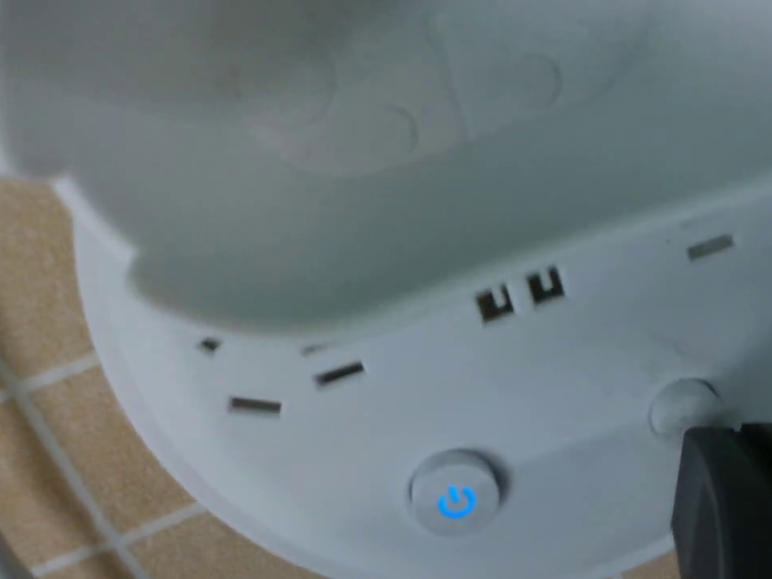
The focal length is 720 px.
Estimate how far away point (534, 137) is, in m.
0.101
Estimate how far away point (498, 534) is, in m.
0.128
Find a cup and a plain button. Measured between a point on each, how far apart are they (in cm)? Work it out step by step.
Cup: pixel (428, 162), depth ~ 10.6 cm
Plain button: pixel (679, 404), depth ~ 12.5 cm
Offset in the image plane ~ 5.7 cm
Depth offset = 12.5 - 10.6 = 1.9 cm
Distance = sqrt(offset in the image plane**2 + depth offset**2) = sqrt(5.7**2 + 1.9**2) = 6.0 cm
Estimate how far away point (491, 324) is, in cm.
11.5
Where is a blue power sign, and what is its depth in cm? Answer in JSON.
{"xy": [457, 494], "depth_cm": 12.1}
